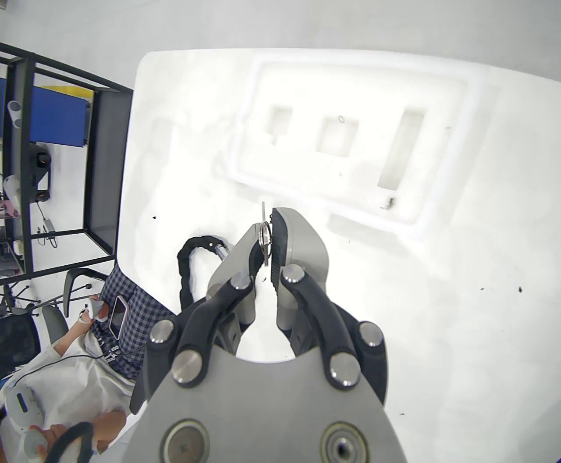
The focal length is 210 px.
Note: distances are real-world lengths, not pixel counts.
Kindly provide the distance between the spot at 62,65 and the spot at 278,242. 99.0 centimeters.
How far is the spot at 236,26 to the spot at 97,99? 79.5 centimeters.
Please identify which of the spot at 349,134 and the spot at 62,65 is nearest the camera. The spot at 349,134.
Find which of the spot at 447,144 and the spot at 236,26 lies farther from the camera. The spot at 236,26.
